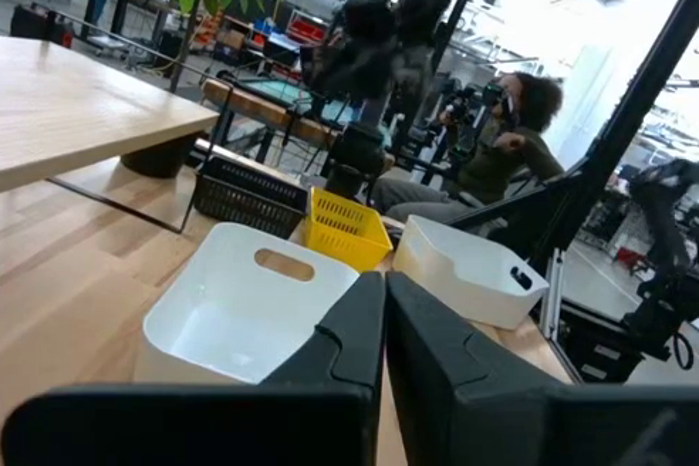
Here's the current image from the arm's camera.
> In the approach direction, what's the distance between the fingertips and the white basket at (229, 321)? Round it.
0.27 meters
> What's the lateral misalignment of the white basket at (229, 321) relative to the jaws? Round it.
Left by 0.12 meters
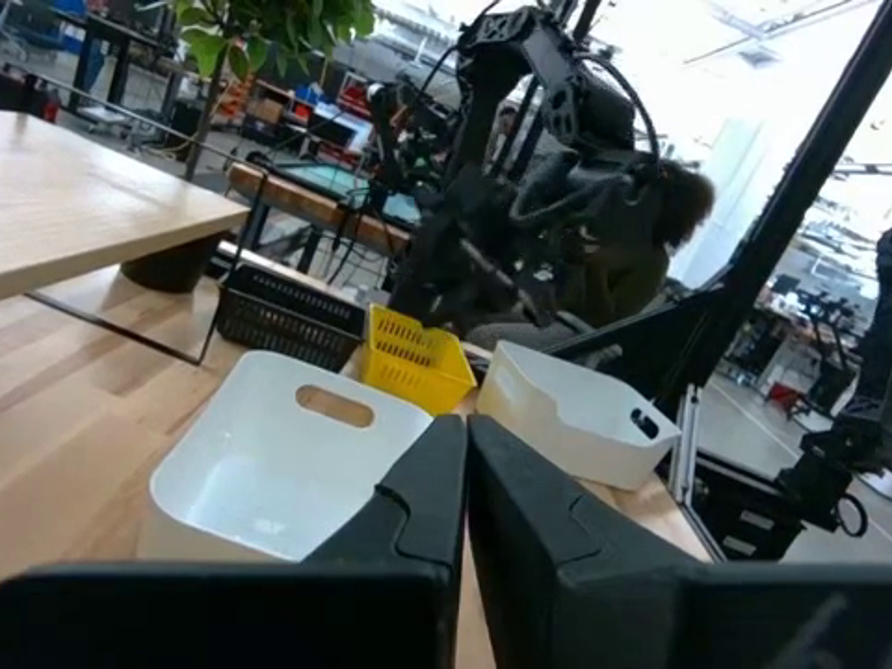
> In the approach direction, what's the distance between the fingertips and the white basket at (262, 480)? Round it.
0.27 meters
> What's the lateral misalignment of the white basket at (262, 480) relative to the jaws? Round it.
Left by 0.12 meters
